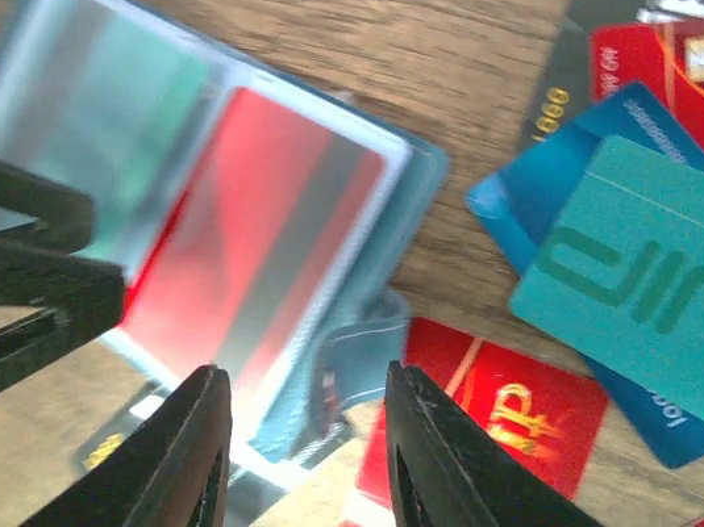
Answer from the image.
Measured left/right from the fingertips, the blue card located at x=519, y=201 sits 0.058 m right.
The axial distance from the jaws to the red credit card located at x=674, y=57 is 0.066 m.
Judging by the wrist camera, the tool tip reaches alignment with the red credit card located at x=674, y=57 by moving up.
